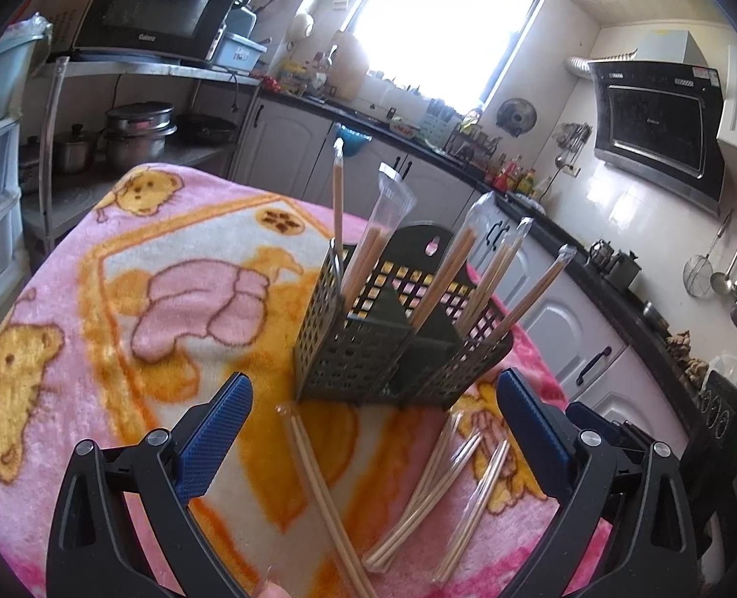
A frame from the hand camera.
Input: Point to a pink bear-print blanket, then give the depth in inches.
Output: (x=127, y=296), 9.2 inches
